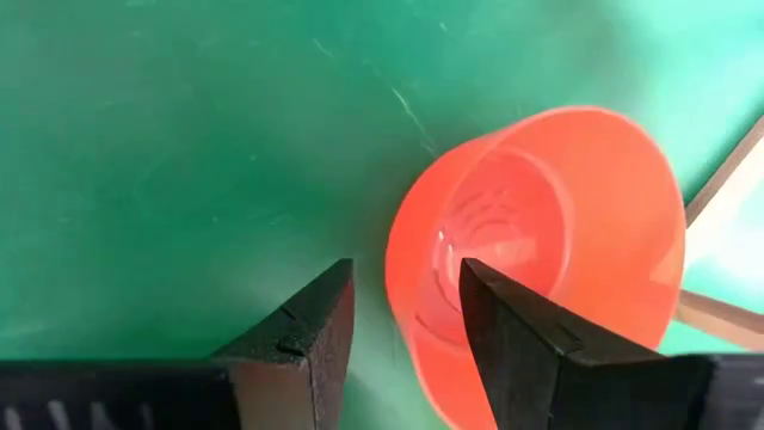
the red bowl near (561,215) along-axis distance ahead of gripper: 7 cm
